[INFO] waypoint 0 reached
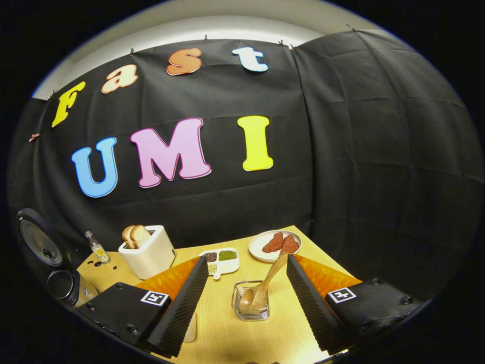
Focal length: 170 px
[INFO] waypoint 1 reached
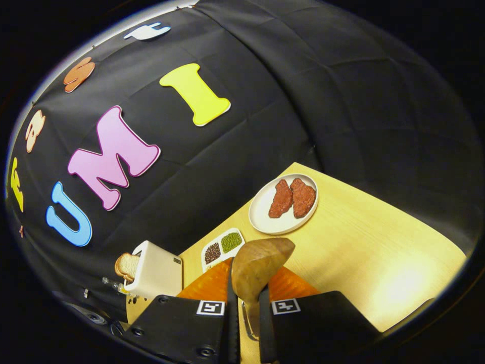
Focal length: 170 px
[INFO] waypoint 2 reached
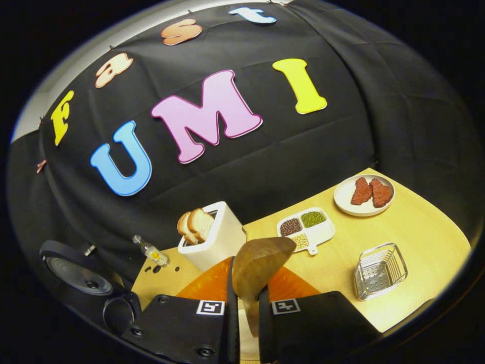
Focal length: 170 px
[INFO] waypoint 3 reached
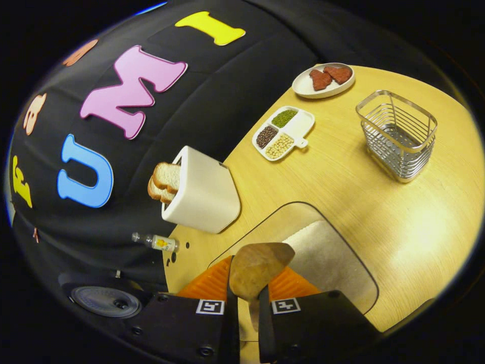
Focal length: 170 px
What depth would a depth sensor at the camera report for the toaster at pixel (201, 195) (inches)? ~12.2 in
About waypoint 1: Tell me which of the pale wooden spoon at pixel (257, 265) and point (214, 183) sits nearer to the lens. The pale wooden spoon at pixel (257, 265)
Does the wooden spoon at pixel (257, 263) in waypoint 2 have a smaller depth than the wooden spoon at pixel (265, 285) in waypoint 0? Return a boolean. True
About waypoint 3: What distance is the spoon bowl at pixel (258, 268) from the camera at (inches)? ~3.5 in
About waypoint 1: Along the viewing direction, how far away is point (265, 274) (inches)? ~3.1 in
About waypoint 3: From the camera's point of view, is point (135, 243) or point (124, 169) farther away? Point (135, 243)
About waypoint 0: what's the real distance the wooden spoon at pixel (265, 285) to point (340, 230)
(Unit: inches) ~30.8 in
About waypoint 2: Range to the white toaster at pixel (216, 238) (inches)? ~13.9 in
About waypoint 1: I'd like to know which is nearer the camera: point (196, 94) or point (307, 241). Point (307, 241)
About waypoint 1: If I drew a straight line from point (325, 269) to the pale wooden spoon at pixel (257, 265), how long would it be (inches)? ~9.9 in
